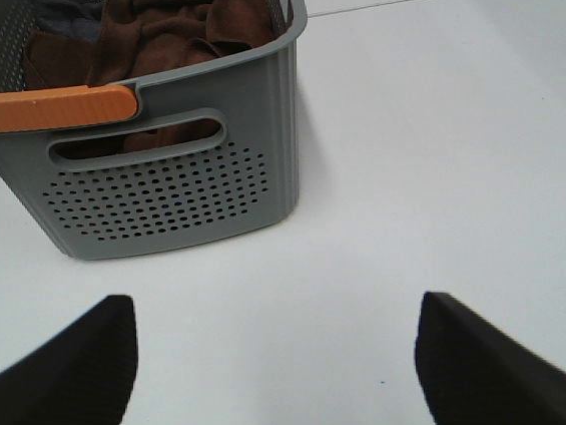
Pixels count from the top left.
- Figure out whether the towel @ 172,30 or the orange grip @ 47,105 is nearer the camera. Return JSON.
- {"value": "orange grip"}
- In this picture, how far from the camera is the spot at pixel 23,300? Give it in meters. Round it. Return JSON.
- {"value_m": 0.43}
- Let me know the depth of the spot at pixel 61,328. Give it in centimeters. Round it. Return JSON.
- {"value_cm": 41}
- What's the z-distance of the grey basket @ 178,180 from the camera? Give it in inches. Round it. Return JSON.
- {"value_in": 15}
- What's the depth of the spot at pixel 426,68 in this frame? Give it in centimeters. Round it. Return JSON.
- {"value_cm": 61}
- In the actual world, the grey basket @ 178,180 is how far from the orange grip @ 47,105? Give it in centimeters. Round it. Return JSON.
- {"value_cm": 11}
